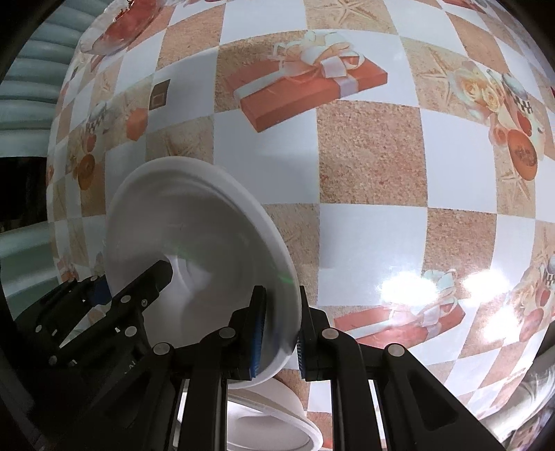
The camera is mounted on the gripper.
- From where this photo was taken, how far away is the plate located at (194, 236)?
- around 125 mm
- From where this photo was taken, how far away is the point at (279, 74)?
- around 103 mm
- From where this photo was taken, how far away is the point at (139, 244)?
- around 110 mm
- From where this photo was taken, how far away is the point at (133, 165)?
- around 134 mm
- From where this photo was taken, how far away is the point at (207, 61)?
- around 107 mm
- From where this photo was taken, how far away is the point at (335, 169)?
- around 109 mm
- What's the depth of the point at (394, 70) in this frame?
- around 87 mm
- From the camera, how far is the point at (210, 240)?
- around 126 mm
